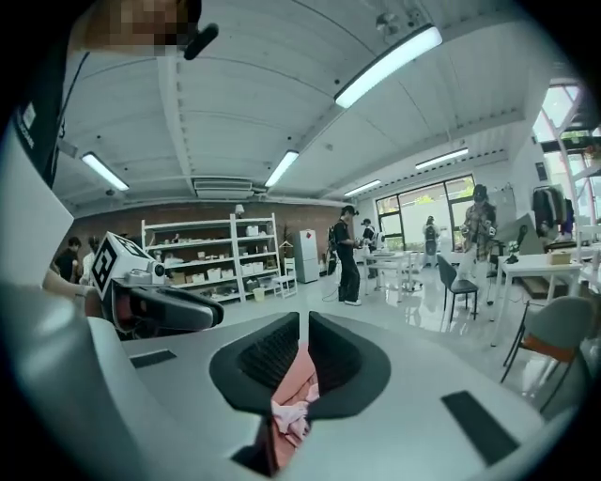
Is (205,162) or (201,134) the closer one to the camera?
(201,134)

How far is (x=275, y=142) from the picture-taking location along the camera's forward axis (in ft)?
7.31

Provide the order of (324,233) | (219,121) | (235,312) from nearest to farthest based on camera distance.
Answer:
1. (219,121)
2. (235,312)
3. (324,233)

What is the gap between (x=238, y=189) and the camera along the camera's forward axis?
3.25 m

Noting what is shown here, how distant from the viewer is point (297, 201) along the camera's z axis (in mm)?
4640

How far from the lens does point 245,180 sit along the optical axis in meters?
3.31

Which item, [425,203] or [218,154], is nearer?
[218,154]

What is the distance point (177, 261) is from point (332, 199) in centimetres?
549.0

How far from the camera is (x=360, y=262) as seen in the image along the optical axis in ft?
19.75

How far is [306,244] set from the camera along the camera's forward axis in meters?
4.44

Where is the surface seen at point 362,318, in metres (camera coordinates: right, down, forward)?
(0.906, 1.193, 2.002)

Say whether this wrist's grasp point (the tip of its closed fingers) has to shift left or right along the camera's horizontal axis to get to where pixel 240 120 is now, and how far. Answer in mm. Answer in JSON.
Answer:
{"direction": "left", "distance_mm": 920}

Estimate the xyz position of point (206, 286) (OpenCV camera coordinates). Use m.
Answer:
(-2.713, 1.172, 3.365)

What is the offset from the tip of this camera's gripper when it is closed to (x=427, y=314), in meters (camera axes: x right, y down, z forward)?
(1.872, 1.020, 1.505)

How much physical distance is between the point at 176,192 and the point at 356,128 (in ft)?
15.00

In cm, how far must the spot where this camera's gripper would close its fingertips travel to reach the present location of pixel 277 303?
326.0

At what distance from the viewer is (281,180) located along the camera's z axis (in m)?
3.81

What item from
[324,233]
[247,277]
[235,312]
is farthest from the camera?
[324,233]

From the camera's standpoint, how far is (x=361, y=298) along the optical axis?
2.75m

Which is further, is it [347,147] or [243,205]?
[243,205]

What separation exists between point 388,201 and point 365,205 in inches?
35.19

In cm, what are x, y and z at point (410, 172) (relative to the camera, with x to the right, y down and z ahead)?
(337.0, -226.2, 360.6)

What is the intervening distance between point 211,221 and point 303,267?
286.4cm

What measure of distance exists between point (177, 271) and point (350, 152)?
16.460 ft

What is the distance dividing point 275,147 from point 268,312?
3.22 m

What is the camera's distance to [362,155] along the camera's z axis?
2855 millimetres

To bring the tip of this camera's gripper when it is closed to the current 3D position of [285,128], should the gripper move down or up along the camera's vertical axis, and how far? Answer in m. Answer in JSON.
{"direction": "up", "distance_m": 1.913}
